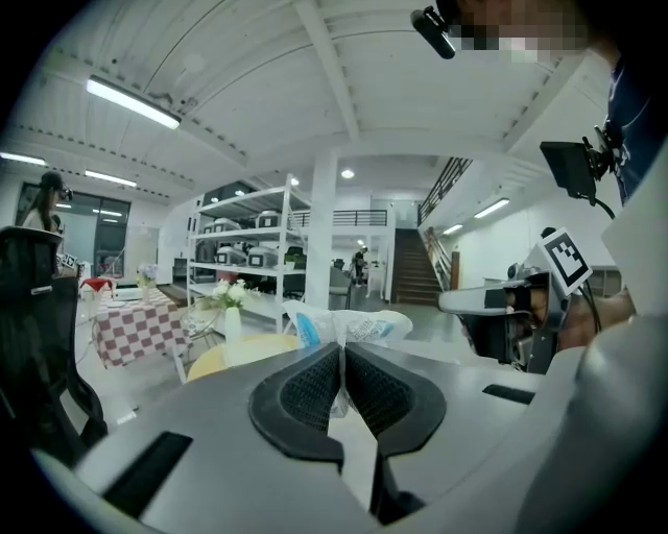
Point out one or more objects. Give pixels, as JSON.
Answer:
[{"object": "wrapper", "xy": [351, 328]}]

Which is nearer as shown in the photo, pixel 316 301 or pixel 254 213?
pixel 316 301

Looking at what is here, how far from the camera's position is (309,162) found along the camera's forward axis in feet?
6.890

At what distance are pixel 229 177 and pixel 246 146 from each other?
2.956ft

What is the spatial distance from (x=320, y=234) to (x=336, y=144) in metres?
1.252

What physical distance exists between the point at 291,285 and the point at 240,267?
0.766m

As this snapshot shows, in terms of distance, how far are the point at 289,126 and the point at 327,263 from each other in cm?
189.0

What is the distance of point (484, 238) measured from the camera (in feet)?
11.384

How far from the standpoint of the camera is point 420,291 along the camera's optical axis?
373.0cm

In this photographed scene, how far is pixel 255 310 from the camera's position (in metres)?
1.542

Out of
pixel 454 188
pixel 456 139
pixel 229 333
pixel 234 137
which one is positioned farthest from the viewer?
pixel 454 188

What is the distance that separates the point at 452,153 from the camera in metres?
1.475

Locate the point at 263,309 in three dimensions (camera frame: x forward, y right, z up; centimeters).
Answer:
(159.3, -81.2, -47.6)

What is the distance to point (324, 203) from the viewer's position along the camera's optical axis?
72.19 inches

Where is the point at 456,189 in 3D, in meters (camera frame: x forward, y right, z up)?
(2.884, 2.682, 1.738)

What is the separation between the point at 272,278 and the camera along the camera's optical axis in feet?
9.135

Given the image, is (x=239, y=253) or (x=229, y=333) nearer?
(x=229, y=333)

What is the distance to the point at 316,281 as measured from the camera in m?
1.855
